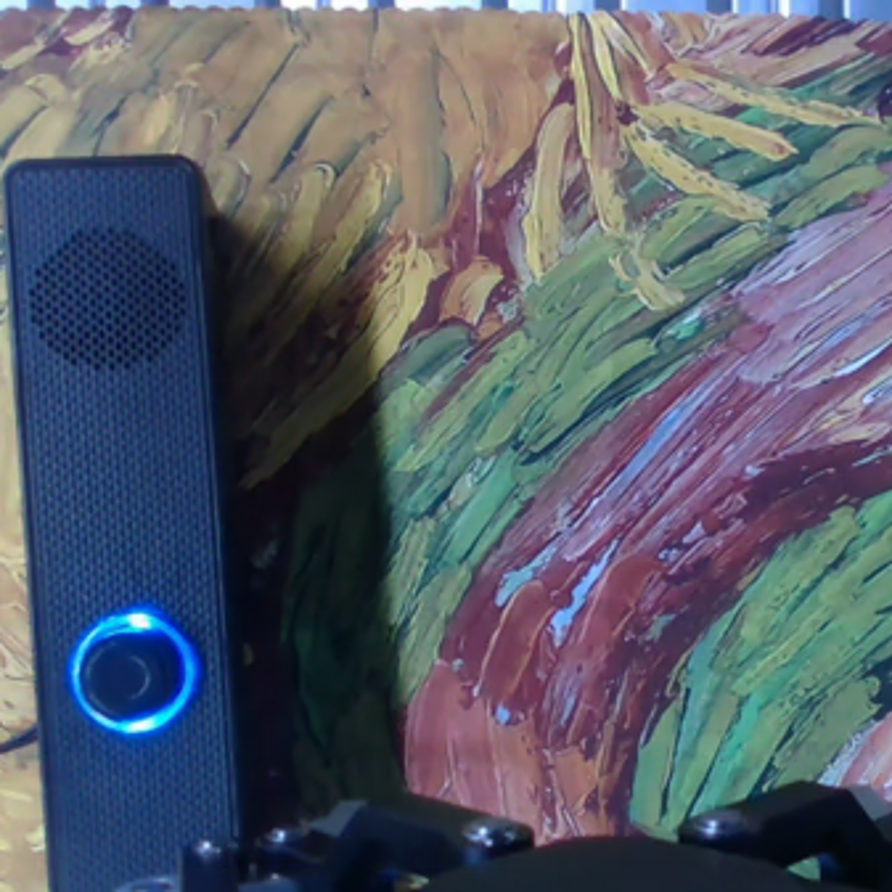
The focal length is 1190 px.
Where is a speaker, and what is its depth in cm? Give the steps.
Pixel: (123, 448)
Edges: (27, 558), (222, 545)
Apparent size = √((222 − 27)² + (558 − 545)²) = 195 px
Physical size ≈ 5.8 cm
Depth = focal length × physical size / apparent size = 1190 × 5.8 / 195 = 35.4 cm
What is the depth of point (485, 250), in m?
0.42
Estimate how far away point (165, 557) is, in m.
0.37
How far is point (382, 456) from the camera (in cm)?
42.4
